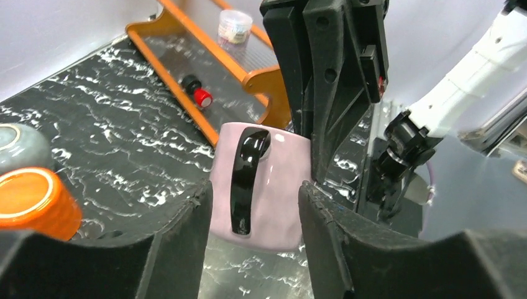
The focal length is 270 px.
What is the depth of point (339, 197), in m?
0.521
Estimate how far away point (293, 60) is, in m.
0.182
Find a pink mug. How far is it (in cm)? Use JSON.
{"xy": [264, 189], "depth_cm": 18.0}
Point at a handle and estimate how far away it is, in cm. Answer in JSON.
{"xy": [255, 137], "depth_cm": 16.7}
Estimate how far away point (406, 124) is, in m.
0.485
